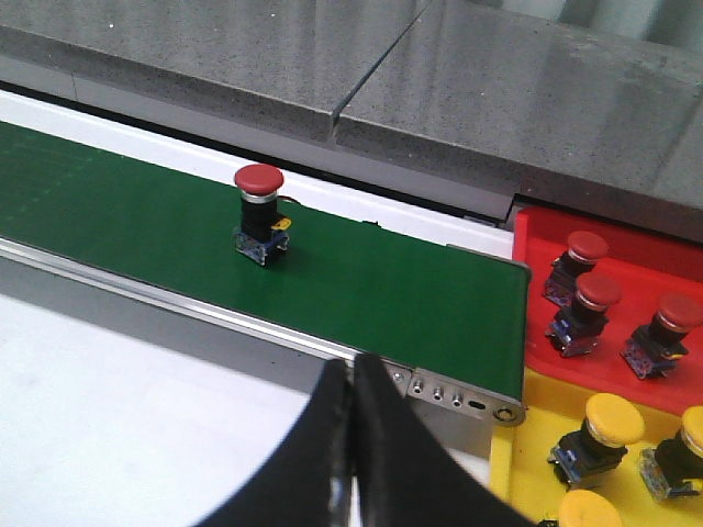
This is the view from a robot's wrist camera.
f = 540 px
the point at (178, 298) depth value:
41.0 centimetres
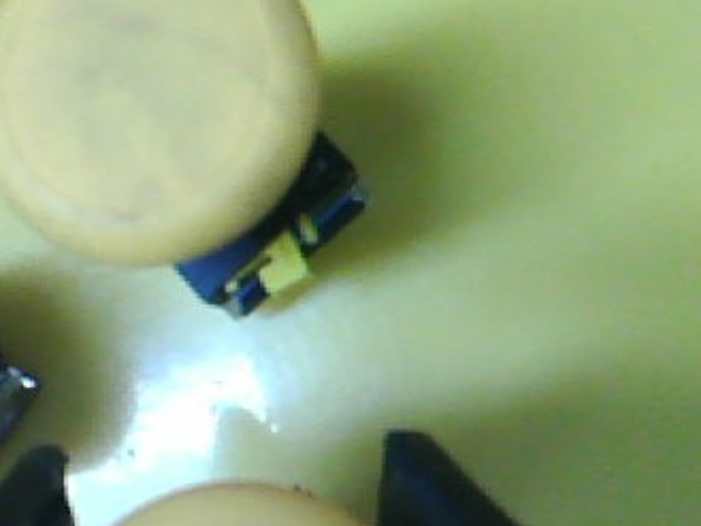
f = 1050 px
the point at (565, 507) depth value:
17.7 centimetres
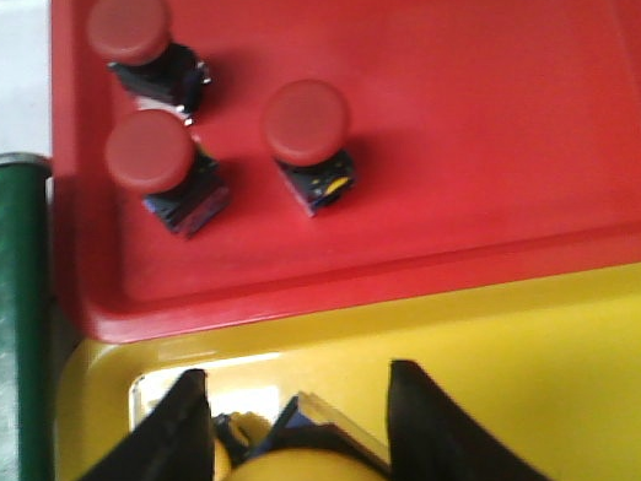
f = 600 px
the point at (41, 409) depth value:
24.4 centimetres
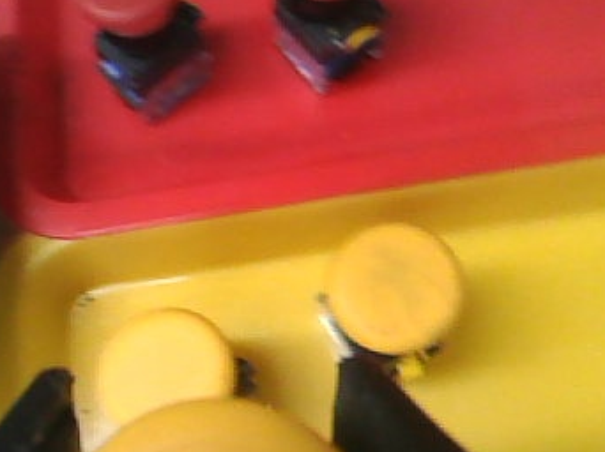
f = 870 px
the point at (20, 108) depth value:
31.7 centimetres
